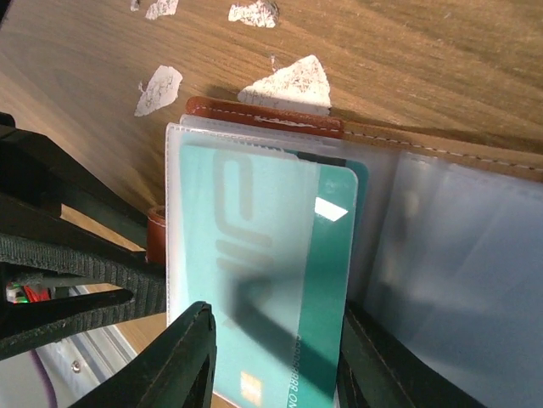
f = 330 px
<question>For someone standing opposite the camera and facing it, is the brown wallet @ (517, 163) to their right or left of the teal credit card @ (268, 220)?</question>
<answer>left</answer>
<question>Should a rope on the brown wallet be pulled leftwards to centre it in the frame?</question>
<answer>yes</answer>
